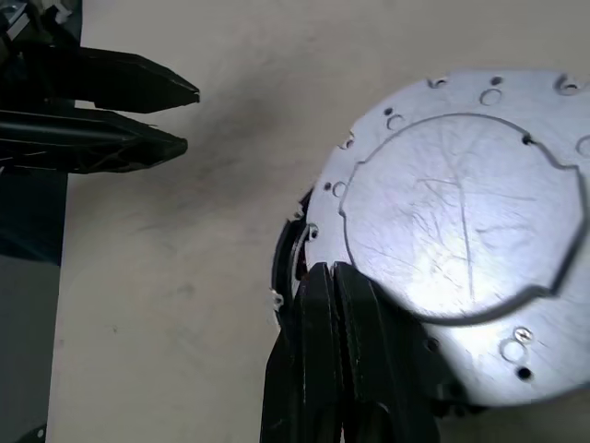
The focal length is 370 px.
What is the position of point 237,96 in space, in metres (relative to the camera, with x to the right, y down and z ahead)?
(-0.033, -0.079, 0.229)

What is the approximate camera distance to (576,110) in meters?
0.079

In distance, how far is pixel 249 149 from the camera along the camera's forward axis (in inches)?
7.87

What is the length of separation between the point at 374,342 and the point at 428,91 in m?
0.071

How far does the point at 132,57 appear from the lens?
0.155 meters

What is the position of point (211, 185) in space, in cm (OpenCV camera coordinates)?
(-4.3, -2.0, 19.9)

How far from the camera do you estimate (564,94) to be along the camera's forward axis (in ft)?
0.263

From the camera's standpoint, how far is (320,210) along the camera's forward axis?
111 mm

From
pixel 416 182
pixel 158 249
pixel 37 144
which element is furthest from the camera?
pixel 158 249

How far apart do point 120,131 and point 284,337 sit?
0.328 feet

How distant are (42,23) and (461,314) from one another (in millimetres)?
201

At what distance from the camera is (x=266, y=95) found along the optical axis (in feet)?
0.713

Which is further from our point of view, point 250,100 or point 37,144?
point 250,100

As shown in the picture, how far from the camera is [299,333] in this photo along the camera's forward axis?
0.232ft

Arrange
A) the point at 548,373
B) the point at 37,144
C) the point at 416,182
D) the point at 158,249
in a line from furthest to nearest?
the point at 158,249, the point at 37,144, the point at 416,182, the point at 548,373

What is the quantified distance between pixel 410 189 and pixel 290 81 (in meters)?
0.145

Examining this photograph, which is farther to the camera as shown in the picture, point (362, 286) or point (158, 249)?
point (158, 249)

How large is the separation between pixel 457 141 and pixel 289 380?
6.9 centimetres

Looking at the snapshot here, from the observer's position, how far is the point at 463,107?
93mm

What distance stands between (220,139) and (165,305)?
9.9cm

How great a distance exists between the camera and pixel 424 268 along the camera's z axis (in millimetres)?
86

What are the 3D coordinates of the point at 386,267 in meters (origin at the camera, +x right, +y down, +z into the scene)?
(0.024, 0.011, 0.091)

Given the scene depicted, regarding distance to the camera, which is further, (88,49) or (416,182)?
(88,49)
